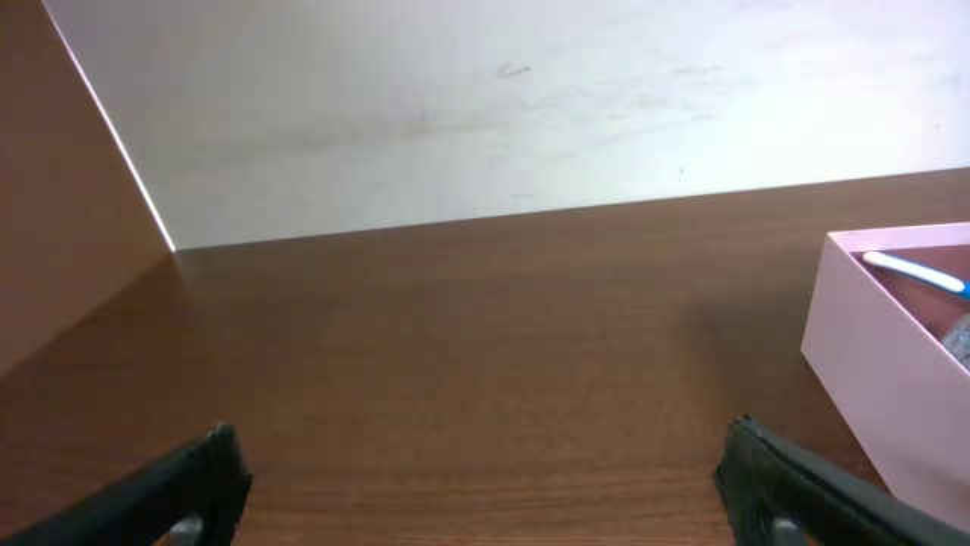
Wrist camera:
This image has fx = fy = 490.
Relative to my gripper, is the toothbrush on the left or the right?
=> right
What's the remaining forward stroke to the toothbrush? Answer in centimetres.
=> about 18.8 cm
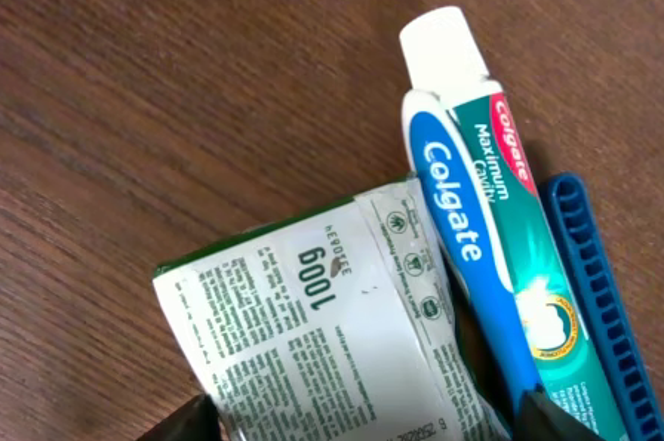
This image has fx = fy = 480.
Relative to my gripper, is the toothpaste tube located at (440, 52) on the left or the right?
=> right
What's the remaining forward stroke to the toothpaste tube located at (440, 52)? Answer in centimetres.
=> about 4.8 cm
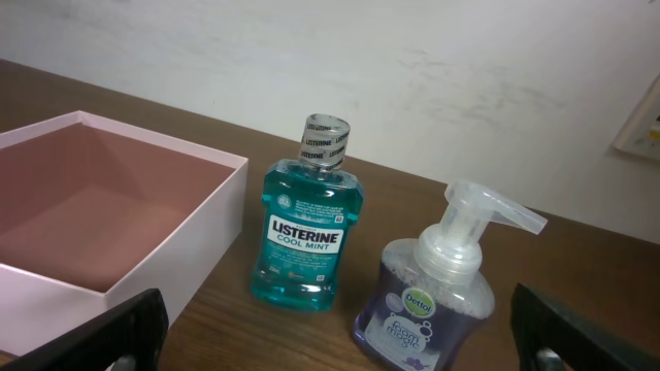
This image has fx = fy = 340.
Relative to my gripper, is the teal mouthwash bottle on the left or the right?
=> left
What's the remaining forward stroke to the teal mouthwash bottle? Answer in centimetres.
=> about 14.3 cm
